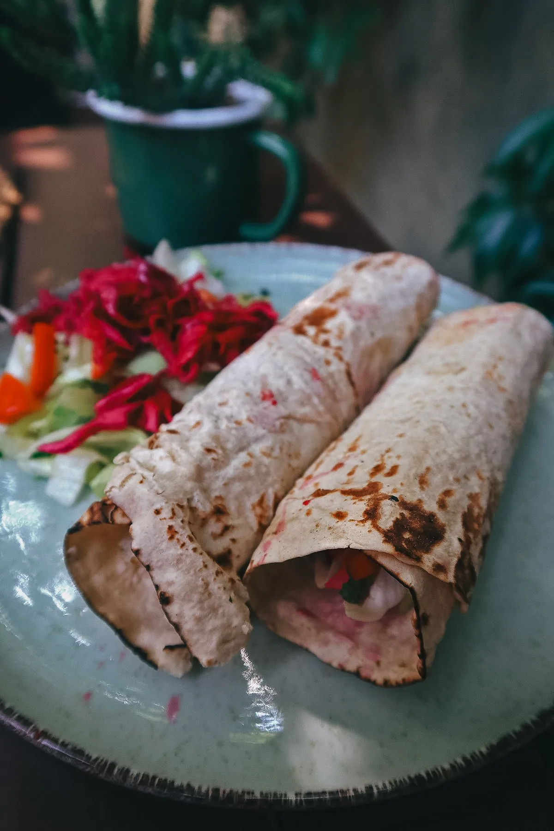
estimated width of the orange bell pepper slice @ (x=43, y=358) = 1 centimetre
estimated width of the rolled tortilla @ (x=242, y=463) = 4 centimetres
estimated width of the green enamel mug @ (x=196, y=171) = 9 centimetres
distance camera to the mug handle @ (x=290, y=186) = 35 centimetres
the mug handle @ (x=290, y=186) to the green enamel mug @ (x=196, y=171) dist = 5 centimetres
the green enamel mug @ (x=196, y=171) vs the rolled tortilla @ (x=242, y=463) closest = the rolled tortilla
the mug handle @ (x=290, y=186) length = 5 centimetres
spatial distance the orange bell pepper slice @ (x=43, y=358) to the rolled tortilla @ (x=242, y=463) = 11 centimetres
